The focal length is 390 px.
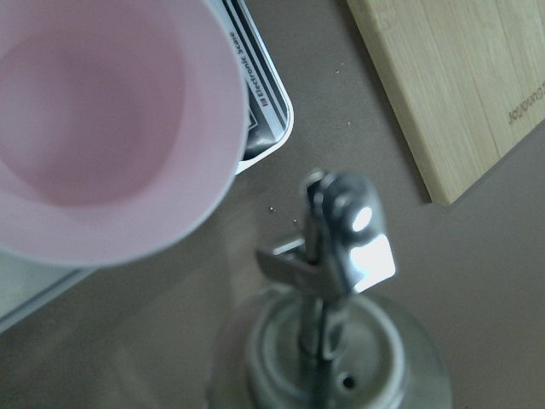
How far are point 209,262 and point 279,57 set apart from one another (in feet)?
0.43

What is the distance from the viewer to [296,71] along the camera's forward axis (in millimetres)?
244

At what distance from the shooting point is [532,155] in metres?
0.36

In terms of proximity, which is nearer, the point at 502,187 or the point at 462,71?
the point at 462,71

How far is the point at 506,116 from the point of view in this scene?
1.015 ft

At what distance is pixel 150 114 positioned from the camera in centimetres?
15.8

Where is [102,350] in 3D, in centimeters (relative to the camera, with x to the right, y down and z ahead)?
(-9.5, 8.2, 21.9)

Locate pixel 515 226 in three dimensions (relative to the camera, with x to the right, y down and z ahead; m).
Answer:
(0.223, 0.021, 0.362)

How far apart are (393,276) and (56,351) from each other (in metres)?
0.23

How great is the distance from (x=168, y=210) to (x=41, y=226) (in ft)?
0.11

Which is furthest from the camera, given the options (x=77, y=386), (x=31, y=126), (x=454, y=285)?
(x=454, y=285)

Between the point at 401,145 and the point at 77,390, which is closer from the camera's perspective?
the point at 77,390

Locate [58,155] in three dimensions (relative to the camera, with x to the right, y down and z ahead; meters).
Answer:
(-0.082, -0.018, 0.150)

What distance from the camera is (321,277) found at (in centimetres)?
13.7

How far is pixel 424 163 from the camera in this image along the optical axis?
0.29 metres

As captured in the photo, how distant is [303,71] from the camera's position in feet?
0.81

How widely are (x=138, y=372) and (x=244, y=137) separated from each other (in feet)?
0.60

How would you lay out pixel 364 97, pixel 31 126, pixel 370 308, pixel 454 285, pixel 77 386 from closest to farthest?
1. pixel 31 126
2. pixel 370 308
3. pixel 77 386
4. pixel 364 97
5. pixel 454 285

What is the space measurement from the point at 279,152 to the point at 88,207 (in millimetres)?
135

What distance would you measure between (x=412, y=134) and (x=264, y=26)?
5.02 inches

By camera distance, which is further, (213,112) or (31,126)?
(31,126)

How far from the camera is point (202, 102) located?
0.12 metres

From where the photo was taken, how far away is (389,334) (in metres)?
0.18
